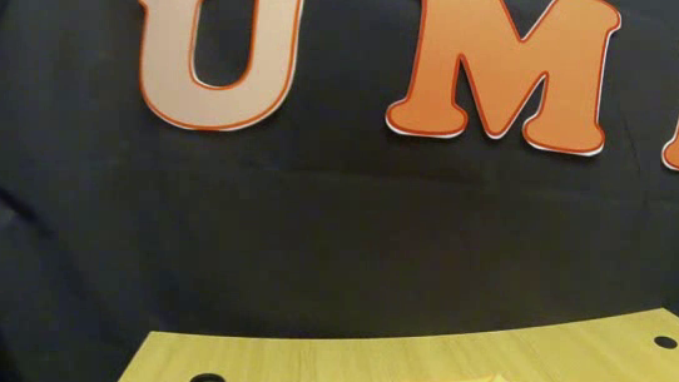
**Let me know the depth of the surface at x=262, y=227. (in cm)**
~54.7 cm

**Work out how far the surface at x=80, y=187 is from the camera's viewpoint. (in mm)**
~526 mm

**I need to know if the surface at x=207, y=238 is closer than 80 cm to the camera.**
yes

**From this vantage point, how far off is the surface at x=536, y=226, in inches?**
~21.8 in

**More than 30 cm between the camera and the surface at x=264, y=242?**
yes

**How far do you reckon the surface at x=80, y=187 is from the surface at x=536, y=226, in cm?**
~70.5 cm

